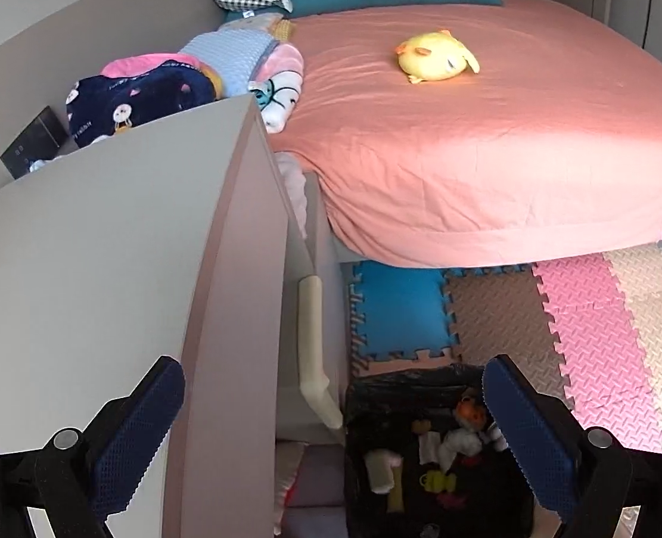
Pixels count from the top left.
### depth from camera for the yellow plush chick
Report lengths in millimetres. Leave out the unit.
807

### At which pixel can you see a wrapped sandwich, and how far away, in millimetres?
Can't see any wrapped sandwich.

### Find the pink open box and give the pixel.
Not in view.

